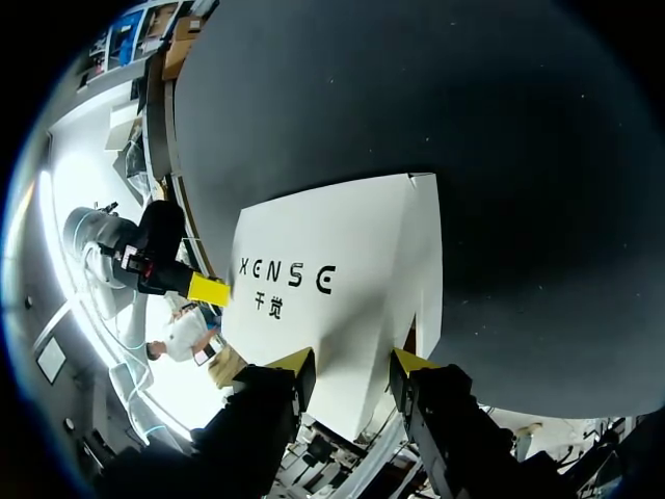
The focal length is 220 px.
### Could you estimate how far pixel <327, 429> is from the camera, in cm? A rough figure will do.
107 centimetres

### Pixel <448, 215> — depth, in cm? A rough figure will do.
13 centimetres

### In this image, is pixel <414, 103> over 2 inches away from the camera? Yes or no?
yes

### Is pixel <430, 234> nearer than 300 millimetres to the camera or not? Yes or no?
yes

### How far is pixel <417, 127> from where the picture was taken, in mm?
117 millimetres

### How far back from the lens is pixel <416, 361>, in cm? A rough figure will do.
9 centimetres

